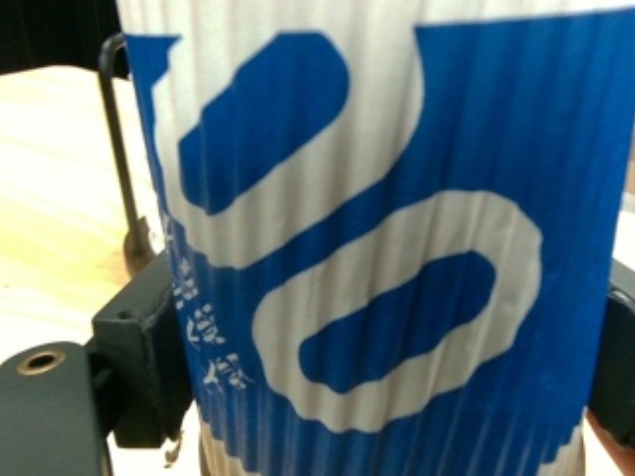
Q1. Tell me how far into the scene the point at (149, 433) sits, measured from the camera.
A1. 7.2 centimeters

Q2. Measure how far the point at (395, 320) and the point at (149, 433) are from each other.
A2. 4.9 centimeters

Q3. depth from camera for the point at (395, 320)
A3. 4.9 centimeters

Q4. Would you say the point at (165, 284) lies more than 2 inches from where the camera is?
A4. yes

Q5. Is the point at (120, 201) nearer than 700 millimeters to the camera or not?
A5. yes

